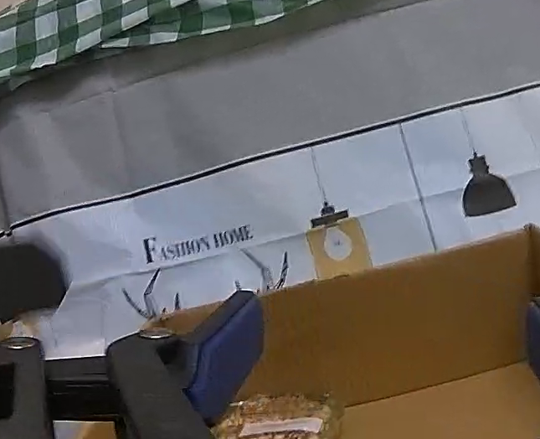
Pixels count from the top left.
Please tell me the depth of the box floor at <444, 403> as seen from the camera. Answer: around 40.5 cm
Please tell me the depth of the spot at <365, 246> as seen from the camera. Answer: around 64.8 cm
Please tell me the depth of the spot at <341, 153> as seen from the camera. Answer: around 66.4 cm
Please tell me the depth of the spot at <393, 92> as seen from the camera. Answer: around 65.5 cm
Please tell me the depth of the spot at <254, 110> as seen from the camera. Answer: around 68.5 cm
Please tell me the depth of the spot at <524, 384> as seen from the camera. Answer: around 39.0 cm
